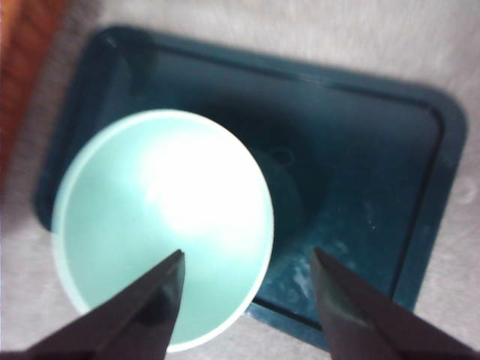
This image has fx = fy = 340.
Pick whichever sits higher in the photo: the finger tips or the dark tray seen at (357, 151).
In the photo, the dark tray seen at (357, 151) appears higher than the finger tips.
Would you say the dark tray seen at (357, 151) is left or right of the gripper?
Confirmed: right.
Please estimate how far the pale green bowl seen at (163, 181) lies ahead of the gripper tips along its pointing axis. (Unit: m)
Estimated 0.104 m.
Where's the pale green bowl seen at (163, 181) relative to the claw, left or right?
From what I can see, left.
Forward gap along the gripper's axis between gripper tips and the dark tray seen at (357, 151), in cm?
Approximately 9.1 cm.
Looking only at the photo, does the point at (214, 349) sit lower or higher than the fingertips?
In the photo, the point at (214, 349) appears lower than the fingertips.
